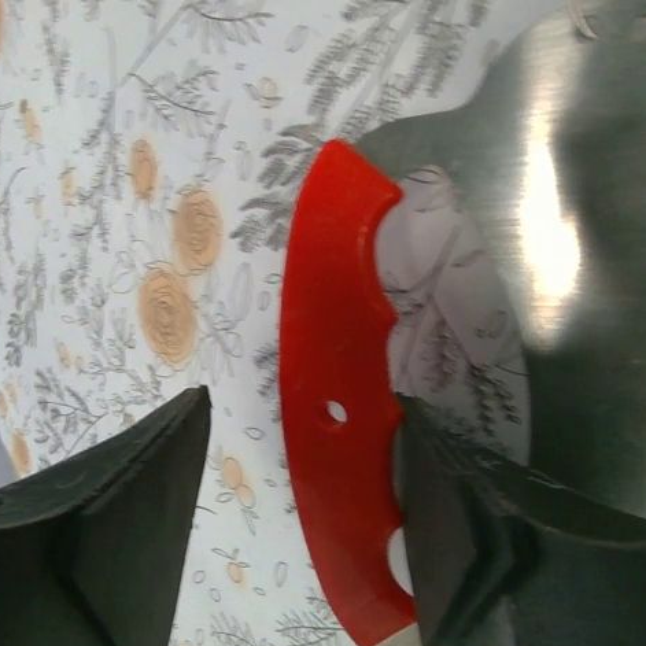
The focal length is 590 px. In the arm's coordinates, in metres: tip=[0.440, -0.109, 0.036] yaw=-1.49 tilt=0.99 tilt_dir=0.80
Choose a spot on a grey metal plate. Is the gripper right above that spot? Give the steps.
Grey metal plate: pixel (572, 151)
Where the gripper would land: (294, 409)
Offset right in the picture ≈ 0.056 m
Offset up in the picture ≈ 0.060 m
Picture right, in the arm's axes = (cos(yaw), sin(yaw)) = (cos(-1.49), sin(-1.49)) = (0.081, -0.997)
Picture up, in the arm's axes = (-sin(yaw), cos(yaw)) = (0.997, 0.081)
Move = offset right × picture right + offset up × picture up = 0.056 × (0.081, -0.997) + 0.060 × (0.997, 0.081) = (0.064, -0.051) m
New position = tip + move = (0.440, -0.109) + (0.064, -0.051) = (0.504, -0.160) m
Length of the move = √(0.064² + (-0.051)²) = 0.082 m
Lined up (within 0.02 m)? 0.082 ≥ 0.02, so no
